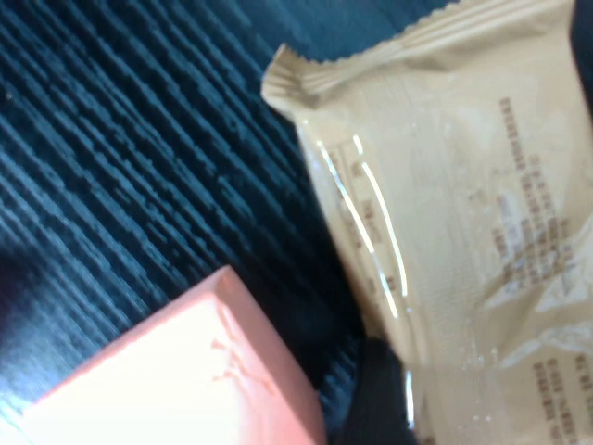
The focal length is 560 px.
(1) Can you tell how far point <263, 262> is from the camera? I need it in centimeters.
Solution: Around 12.7 cm.
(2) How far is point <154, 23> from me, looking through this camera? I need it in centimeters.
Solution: Roughly 12.2 cm from the viewpoint.
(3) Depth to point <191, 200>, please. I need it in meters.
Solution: About 0.125 m from the camera.
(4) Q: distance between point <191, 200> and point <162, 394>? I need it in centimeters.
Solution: I get 4.8 cm.
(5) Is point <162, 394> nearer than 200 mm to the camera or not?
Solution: yes
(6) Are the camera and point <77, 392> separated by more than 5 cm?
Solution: yes
